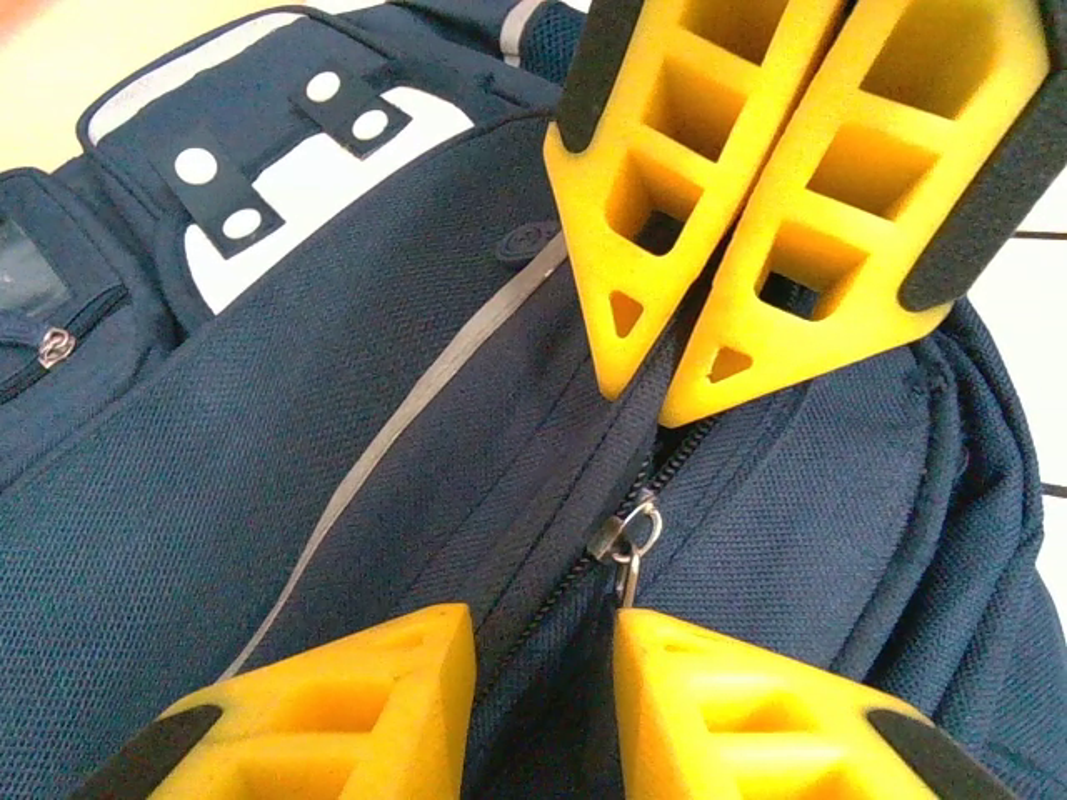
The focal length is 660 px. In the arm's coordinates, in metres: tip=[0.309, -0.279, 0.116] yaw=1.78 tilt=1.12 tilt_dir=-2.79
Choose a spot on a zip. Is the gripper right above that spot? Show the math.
Zip: pixel (54, 342)
Where the gripper would land: (551, 655)
Gap right in the image ≈ -0.175 m
Gap up in the image ≈ 0.119 m
Image right, in the arm's axes = (cos(yaw), sin(yaw)) = (cos(1.78), sin(1.78)) = (-0.208, 0.978)
Image up, in the arm's axes = (-sin(yaw), cos(yaw)) = (-0.978, -0.208)
Move = gap right × image right + gap up × image up = -0.175 × (-0.208, 0.978) + 0.119 × (-0.978, -0.208) = (-0.080, -0.196) m
Goal = tip + move = (0.309, -0.279) + (-0.080, -0.196) = (0.229, -0.475) m
Length of the move = √((-0.080)² + (-0.196)²) = 0.212 m
Lined up (within 0.02 m)? 0.212 ≥ 0.02, so no
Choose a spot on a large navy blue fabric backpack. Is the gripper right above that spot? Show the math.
Large navy blue fabric backpack: pixel (320, 420)
Where the gripper would land: (551, 655)
Gap right in the image ≈ -0.066 m
Gap up in the image ≈ 0.069 m
Image right, in the arm's axes = (cos(yaw), sin(yaw)) = (cos(1.78), sin(1.78)) = (-0.208, 0.978)
Image up, in the arm's axes = (-sin(yaw), cos(yaw)) = (-0.978, -0.208)
Move = gap right × image right + gap up × image up = -0.066 × (-0.208, 0.978) + 0.069 × (-0.978, -0.208) = (-0.054, -0.079) m
Goal = tip + move = (0.309, -0.279) + (-0.054, -0.079) = (0.255, -0.358) m
Length of the move = √((-0.054)² + (-0.079)²) = 0.096 m
Lined up (within 0.02 m)? 0.096 ≥ 0.02, so no
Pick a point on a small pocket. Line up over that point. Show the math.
Small pocket: pixel (84, 325)
Where the gripper would land: (551, 655)
Gap right in the image ≈ -0.168 m
Gap up in the image ≈ 0.127 m
Image right, in the arm's axes = (cos(yaw), sin(yaw)) = (cos(1.78), sin(1.78)) = (-0.208, 0.978)
Image up, in the arm's axes = (-sin(yaw), cos(yaw)) = (-0.978, -0.208)
Move = gap right × image right + gap up × image up = -0.168 × (-0.208, 0.978) + 0.127 × (-0.978, -0.208) = (-0.089, -0.191) m
Goal = tip + move = (0.309, -0.279) + (-0.089, -0.191) = (0.220, -0.470) m
Length of the move = √((-0.089)² + (-0.191)²) = 0.211 m
Lined up before the move (within 0.02 m)? 0.211 ≥ 0.02, so no
